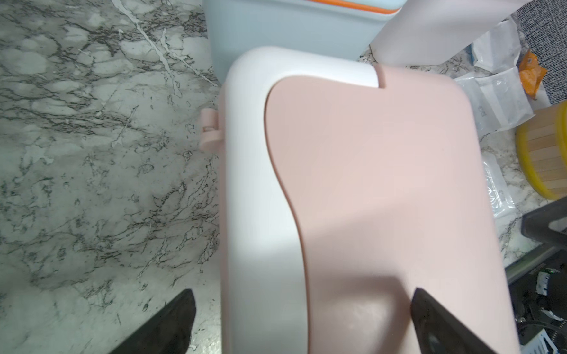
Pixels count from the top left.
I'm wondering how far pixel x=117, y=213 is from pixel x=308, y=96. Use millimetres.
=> 205
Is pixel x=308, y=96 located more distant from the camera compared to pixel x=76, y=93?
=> no
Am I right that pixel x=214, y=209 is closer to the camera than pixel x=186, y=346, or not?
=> no
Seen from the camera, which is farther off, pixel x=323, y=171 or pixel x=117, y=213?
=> pixel x=117, y=213
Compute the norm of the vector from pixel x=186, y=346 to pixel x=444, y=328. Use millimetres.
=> 97
